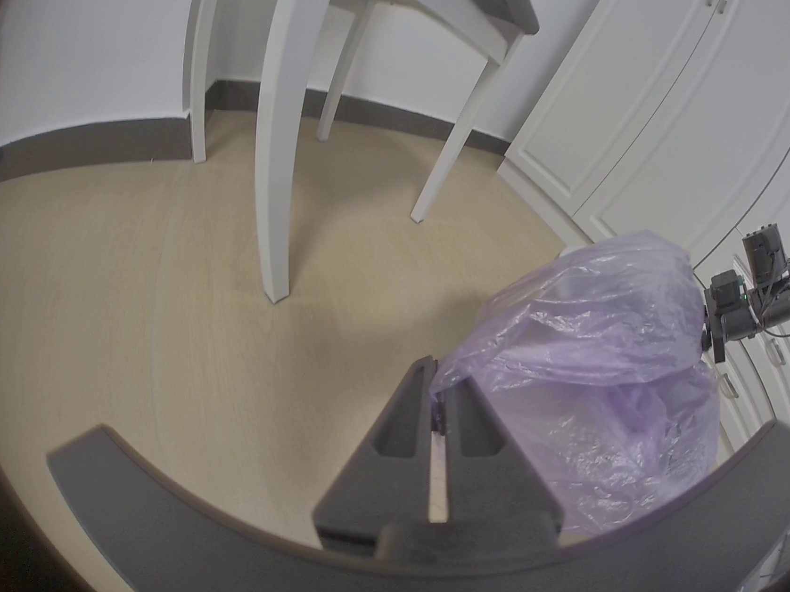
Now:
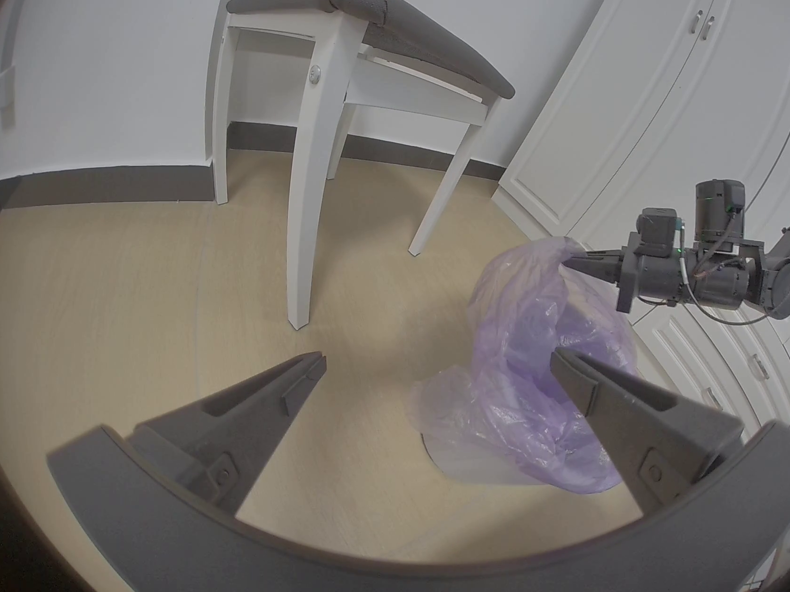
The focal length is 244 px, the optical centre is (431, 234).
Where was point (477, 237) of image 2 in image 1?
[484, 208]
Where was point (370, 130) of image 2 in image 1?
[368, 89]
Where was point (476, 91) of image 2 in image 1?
[496, 24]
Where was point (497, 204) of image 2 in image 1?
[502, 177]
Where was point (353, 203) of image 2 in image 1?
[348, 165]
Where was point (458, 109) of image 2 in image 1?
[478, 32]
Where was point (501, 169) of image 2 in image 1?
[506, 142]
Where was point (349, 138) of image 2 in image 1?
[344, 98]
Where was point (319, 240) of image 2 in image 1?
[307, 202]
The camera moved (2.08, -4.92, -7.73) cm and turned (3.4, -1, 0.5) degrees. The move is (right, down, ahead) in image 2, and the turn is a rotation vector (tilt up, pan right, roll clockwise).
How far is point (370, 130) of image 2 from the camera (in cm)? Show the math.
In image 1: (368, 89)
Lens distortion: too large to triangulate
Depth ≈ 85.0 cm
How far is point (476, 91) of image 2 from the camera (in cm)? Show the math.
In image 1: (496, 24)
Lens distortion: too large to triangulate
Depth ≈ 41.6 cm
